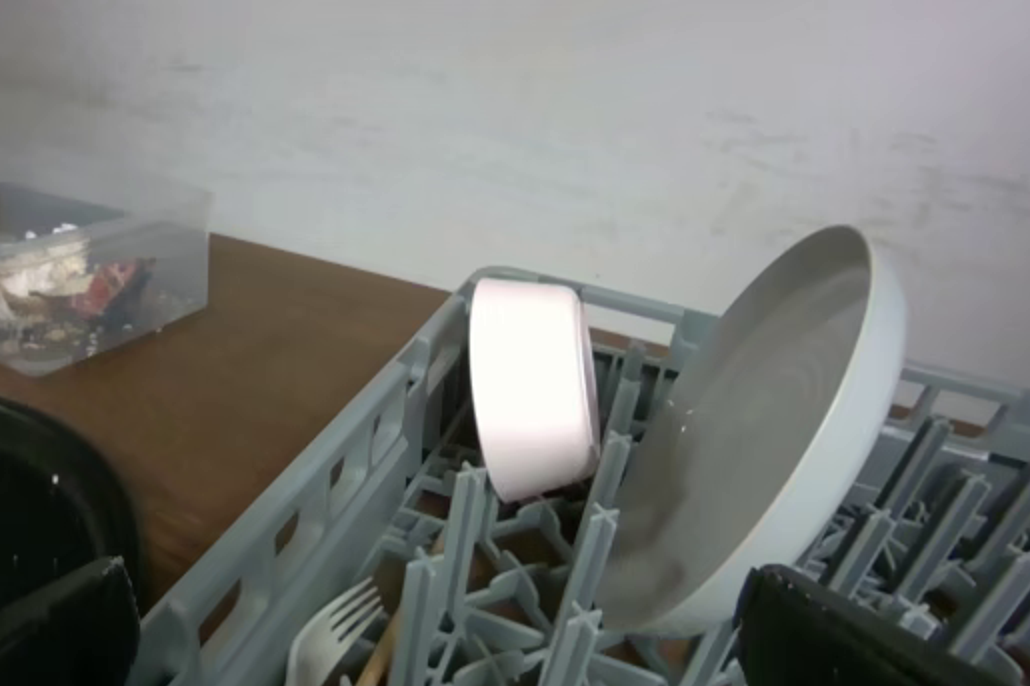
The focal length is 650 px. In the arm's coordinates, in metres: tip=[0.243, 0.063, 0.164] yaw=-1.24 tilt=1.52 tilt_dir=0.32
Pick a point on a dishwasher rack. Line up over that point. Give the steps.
Dishwasher rack: at (949, 547)
Where the gripper would land: below the picture
Error right in the picture ~ 0.263 m
Error up in the picture ~ 0.169 m
Picture right, in the arm's axes = (cos(yaw), sin(yaw)) = (cos(-1.24), sin(-1.24)) = (0.325, -0.946)
Picture up, in the arm's axes = (-sin(yaw), cos(yaw)) = (0.946, 0.325)
Move = error right * picture right + error up * picture up = 0.263 * (0.325, -0.946) + 0.169 * (0.946, 0.325) = (0.245, -0.194) m
Target = tip + move = (0.243, 0.063) + (0.245, -0.194) = (0.488, -0.131) m
Length of the move = sqrt(0.245**2 + (-0.194)**2) = 0.313 m
Lined up to begin with (within 0.02 m)? 0.313 >= 0.02, so no
